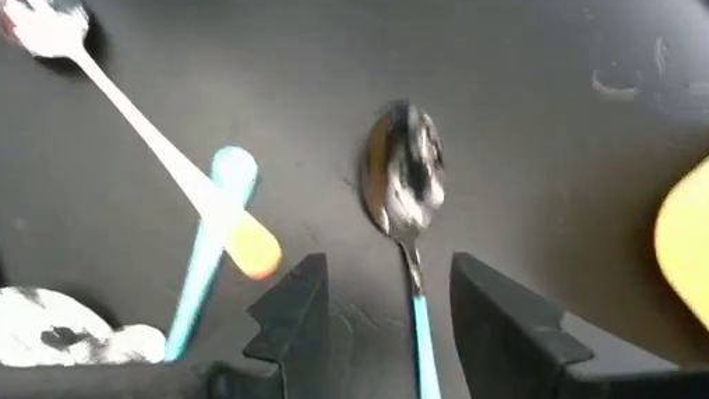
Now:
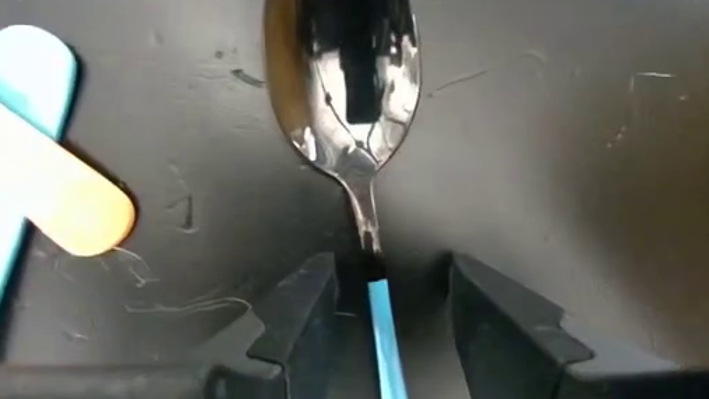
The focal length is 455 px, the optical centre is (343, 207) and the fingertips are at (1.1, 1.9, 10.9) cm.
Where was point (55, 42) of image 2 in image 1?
[248, 157]
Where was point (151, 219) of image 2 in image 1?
[289, 257]
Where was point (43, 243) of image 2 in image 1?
[230, 266]
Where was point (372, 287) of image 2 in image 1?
[416, 305]
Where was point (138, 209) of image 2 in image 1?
[283, 251]
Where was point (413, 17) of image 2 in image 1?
[441, 157]
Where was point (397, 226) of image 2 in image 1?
[431, 272]
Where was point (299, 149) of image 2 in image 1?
[377, 223]
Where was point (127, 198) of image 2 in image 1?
[277, 242]
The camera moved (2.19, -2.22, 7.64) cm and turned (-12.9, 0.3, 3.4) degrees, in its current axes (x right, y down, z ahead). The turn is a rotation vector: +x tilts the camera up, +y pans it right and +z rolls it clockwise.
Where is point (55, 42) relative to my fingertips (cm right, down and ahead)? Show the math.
Match in image 1: (248, 157)
Lens distortion: small
Without the rotation = (248, 157) rotated by (12.9, -0.3, -3.4) degrees = (235, 55)
Disparity in x = 235 - 55 = 180 px
Pixels from centre = 235 - 343 = -108 px
Depth = (focal length × move right - pixels from centre × move ahead) / disparity = (455 × 2.19 - (-108) × 7.64) / 180 = (996.45 - (-825.12)) / 180 = 1821.57 / 180 = 10.1 cm
Right of the camera = (x - centre x) × depth / focal length = (55 - 343) × 10.1 / 455 = -6.4 cm
Down from the camera = (y - centre y) × depth / focal length = (42 - 207) × 10.1 / 455 = -3.7 cm
From the fingertips = (right, down, depth) - fingertips = (-6.4, -3.7, 10.1) - (1.1, 1.9, 10.9) = (-7.5, -5.6, -0.8) cm
Between the fingers? no
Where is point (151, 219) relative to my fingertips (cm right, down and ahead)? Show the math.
Match in image 1: (289, 257)
Lens distortion: small
Without the rotation = (289, 257) rotated by (12.9, -0.3, -3.4) degrees = (287, 157)
Disparity in x = 287 - 151 = 136 px
Pixels from centre = 287 - 343 = -56 px
Depth = (focal length × move right - pixels from centre × move ahead) / disparity = (455 × 2.19 - (-56) × 7.64) / 136 = (996.45 - (-427.84)) / 136 = 1424.29 / 136 = 10.5 cm
Right of the camera = (x - centre x) × depth / focal length = (151 - 343) × 10.5 / 455 = -4.4 cm
Down from the camera = (y - centre y) × depth / focal length = (219 - 207) × 10.5 / 455 = 0.3 cm
From the fingertips = (right, down, depth) - fingertips = (-4.4, 0.3, 10.5) - (1.1, 1.9, 10.9) = (-5.5, -1.6, -0.4) cm
Between the fingers? no
